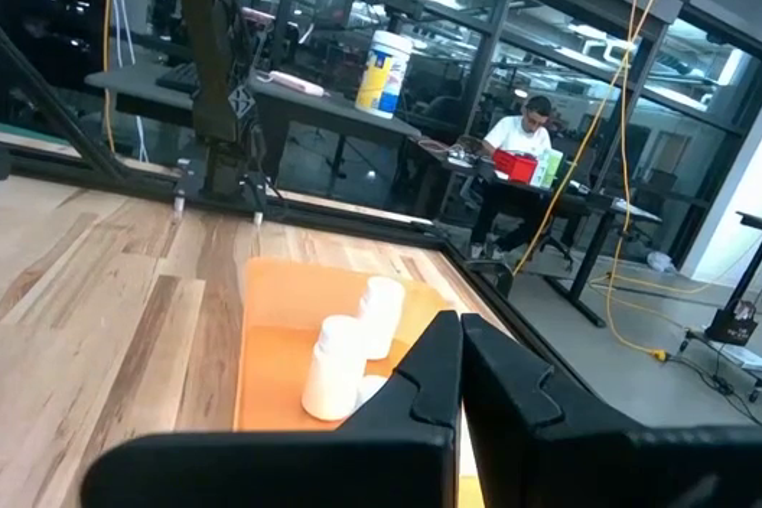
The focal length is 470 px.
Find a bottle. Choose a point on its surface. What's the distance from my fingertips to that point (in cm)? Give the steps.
Where the fingertips would meet: pixel (467, 328), depth ≈ 10.9 cm
Bottle: pixel (336, 365), depth ≈ 34.1 cm
Forward = object depth - fingertip depth = 34.1 - 10.9 = 23.2 cm
Right of the fingertips ≈ -7.2 cm
Down from the fingertips ≈ 6.7 cm
Straight-line distance = sqrt(forward^2 + right^2 + down^2) = sqrt(23.2^2 + (-7.2)^2 + 6.7^2) = 25.2 cm
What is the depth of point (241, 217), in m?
0.696
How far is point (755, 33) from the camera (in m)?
3.887
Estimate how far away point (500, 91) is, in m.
3.628
